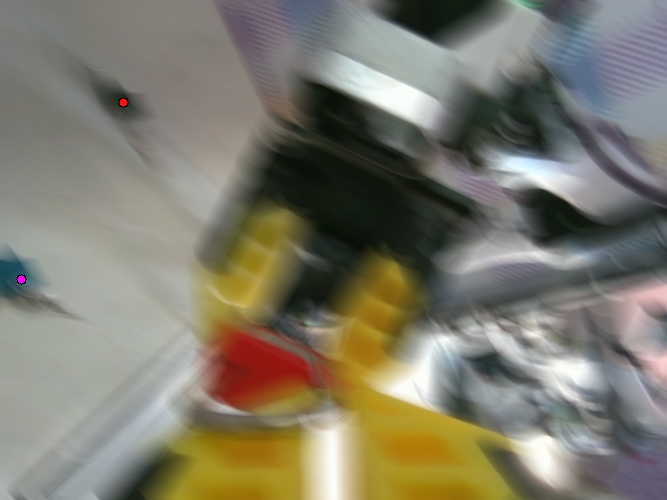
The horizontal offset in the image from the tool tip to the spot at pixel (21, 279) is 225mm left.
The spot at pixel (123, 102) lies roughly 448mm from the fingertips.
